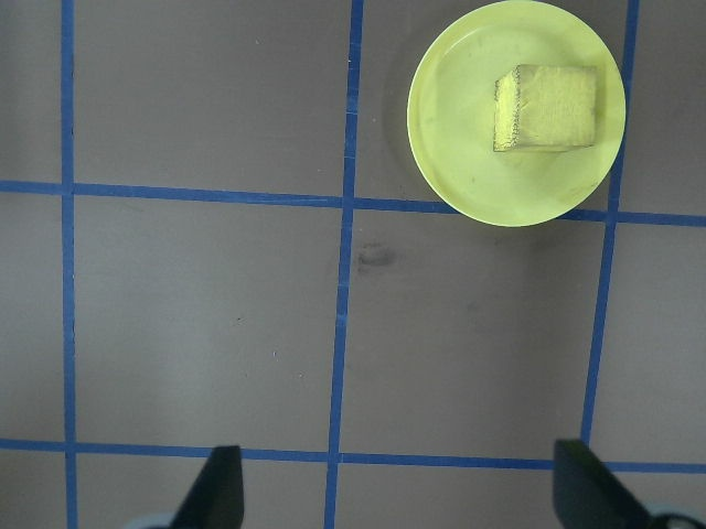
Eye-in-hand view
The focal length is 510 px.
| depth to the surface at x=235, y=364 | 18.4 inches |
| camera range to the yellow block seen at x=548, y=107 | 15.4 inches |
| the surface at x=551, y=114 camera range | 15.4 inches |
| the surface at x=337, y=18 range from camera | 16.9 inches |
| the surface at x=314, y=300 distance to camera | 18.2 inches |
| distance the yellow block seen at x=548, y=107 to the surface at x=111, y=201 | 14.6 inches |
